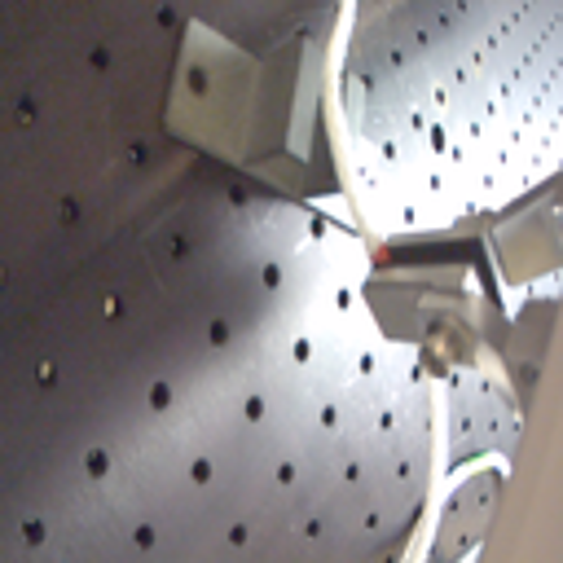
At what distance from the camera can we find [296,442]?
16.8 cm

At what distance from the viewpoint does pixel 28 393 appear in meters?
0.112

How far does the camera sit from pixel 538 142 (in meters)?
0.297

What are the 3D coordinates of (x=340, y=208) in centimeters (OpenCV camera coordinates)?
(2.1, -2.2, 17.3)

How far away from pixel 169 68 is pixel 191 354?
67 millimetres

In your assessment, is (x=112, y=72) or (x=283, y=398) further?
(x=283, y=398)

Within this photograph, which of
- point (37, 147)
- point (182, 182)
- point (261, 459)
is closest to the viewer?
point (37, 147)

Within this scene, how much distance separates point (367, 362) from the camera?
0.194m

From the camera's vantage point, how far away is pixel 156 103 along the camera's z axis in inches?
5.20

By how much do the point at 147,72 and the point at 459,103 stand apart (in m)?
0.170

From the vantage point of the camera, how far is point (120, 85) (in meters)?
0.125

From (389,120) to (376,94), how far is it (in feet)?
0.037

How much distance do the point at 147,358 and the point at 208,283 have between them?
27 millimetres

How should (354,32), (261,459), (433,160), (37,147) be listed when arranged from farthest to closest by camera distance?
(433,160)
(354,32)
(261,459)
(37,147)

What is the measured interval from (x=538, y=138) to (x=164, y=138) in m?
0.279

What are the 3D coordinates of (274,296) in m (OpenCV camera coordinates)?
(-0.004, 0.003, 0.160)

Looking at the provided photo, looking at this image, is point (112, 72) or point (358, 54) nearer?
point (112, 72)

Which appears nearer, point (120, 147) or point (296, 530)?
point (120, 147)

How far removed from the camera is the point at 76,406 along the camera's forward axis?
120 millimetres

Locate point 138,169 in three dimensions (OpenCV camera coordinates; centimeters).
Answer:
(-4.3, -2.6, 13.0)

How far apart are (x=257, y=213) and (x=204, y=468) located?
0.220 feet

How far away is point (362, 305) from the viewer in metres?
0.187

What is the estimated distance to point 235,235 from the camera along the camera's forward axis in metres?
0.150
